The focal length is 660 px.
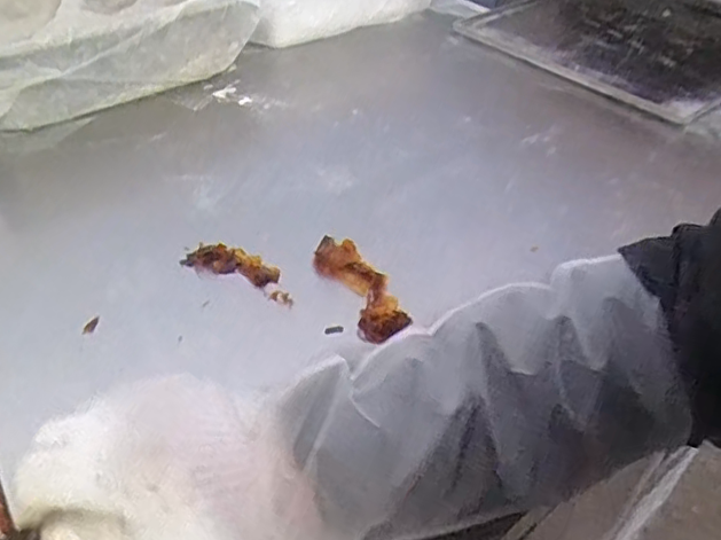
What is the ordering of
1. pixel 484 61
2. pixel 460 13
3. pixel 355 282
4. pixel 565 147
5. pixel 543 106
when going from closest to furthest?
pixel 355 282 → pixel 565 147 → pixel 543 106 → pixel 484 61 → pixel 460 13

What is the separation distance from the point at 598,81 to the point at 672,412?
53.2 cm

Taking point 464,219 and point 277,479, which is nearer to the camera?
point 277,479

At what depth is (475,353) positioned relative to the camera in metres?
0.353

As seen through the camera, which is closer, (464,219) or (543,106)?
(464,219)

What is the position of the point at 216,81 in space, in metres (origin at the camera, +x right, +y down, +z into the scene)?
(-0.171, -0.223, 0.764)

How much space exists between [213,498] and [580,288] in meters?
0.230

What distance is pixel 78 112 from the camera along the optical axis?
0.685 meters

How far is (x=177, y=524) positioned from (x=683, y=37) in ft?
2.957

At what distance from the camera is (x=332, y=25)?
87.8 centimetres

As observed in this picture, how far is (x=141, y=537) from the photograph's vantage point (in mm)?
315

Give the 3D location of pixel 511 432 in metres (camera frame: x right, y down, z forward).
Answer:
(0.077, 0.083, 0.344)

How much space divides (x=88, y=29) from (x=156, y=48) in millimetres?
68

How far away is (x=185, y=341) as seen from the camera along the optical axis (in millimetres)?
466

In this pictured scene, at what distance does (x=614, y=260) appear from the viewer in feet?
1.316

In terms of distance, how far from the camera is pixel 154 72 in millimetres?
695

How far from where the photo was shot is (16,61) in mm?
588

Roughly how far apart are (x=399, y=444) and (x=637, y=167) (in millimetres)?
478

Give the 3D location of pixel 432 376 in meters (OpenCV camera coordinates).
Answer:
(0.037, 0.055, 0.346)

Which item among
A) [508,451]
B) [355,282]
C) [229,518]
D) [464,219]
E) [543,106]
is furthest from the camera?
[543,106]

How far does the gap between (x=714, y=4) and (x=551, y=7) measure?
221 millimetres

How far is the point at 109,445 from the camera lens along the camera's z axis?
30.7cm

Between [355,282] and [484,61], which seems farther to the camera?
[484,61]
